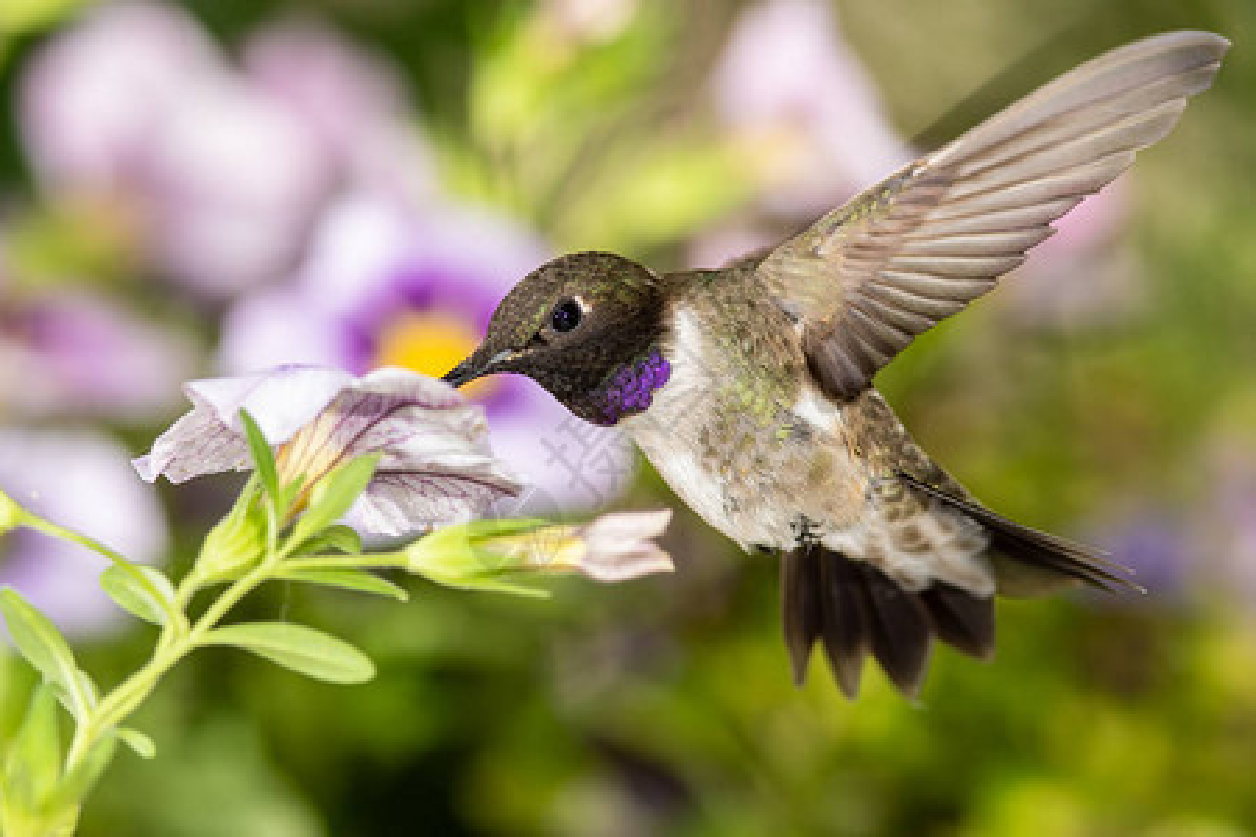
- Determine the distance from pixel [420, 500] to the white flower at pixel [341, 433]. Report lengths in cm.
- 0.8 cm.
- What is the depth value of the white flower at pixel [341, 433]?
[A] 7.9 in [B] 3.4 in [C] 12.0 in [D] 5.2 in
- [A]
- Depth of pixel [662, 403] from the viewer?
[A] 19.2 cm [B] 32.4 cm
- [A]
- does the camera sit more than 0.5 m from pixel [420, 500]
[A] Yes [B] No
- [B]
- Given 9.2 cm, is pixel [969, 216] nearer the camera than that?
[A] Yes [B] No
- [B]
